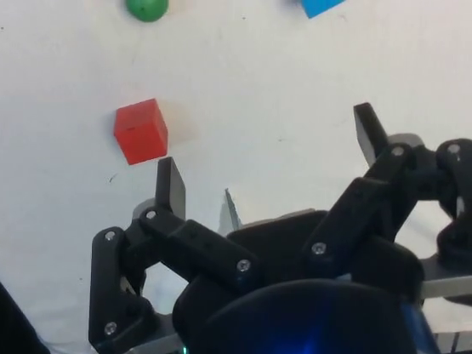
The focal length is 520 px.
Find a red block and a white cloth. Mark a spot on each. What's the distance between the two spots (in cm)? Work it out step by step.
Red block: at (141, 130), depth ~ 57.9 cm
White cloth: at (285, 77), depth ~ 59.8 cm
Gap across the image ~ 17.6 cm
Depth gap = 59.8 - 57.9 = 1.9 cm
Distance = sqrt(gap across the image**2 + depth gap**2) = sqrt(17.6**2 + 1.9**2) = 17.7 cm
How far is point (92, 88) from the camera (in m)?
0.598
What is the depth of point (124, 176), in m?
0.687
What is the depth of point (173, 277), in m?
0.828
